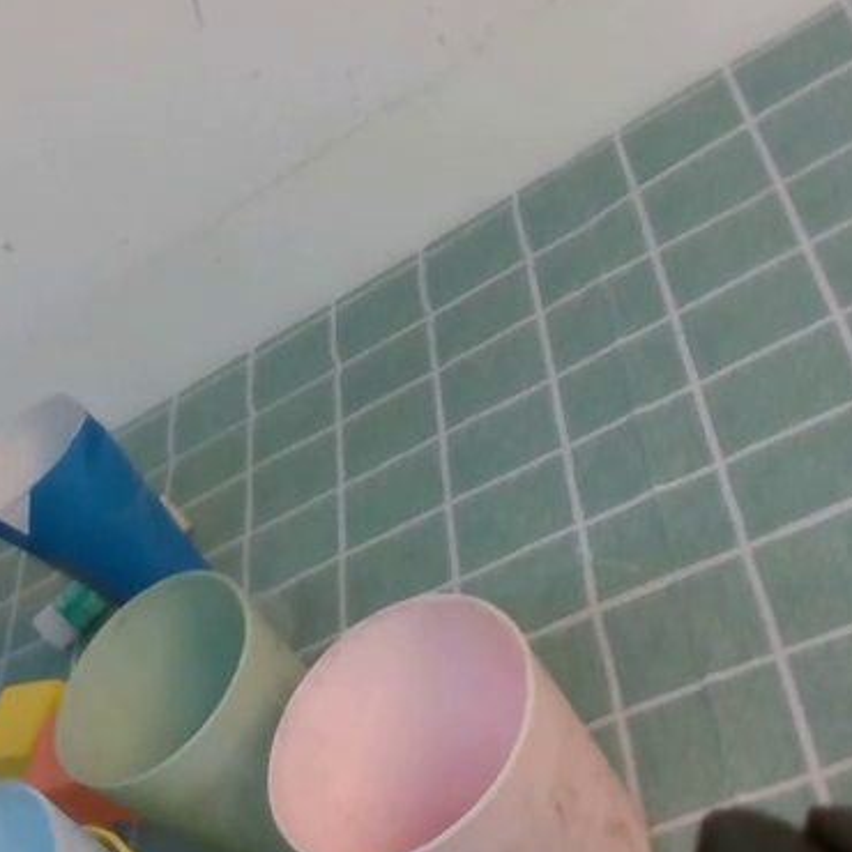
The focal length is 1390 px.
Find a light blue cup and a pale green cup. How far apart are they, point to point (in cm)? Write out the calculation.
Light blue cup: pixel (51, 484), depth ≈ 47.7 cm
Pale green cup: pixel (180, 689), depth ≈ 44.7 cm
Difference in the image plane ≈ 8.1 cm
Depth difference = 47.7 − 44.7 = 3.0 cm
Total distance = √(difference in the image plane² + depth difference²) = √(8.1² + 3.0²) = 8.6 cm
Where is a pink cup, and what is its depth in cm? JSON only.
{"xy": [440, 777], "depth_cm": 36.3}
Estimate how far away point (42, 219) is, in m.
0.575
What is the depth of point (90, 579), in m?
0.507
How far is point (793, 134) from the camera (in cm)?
47.2
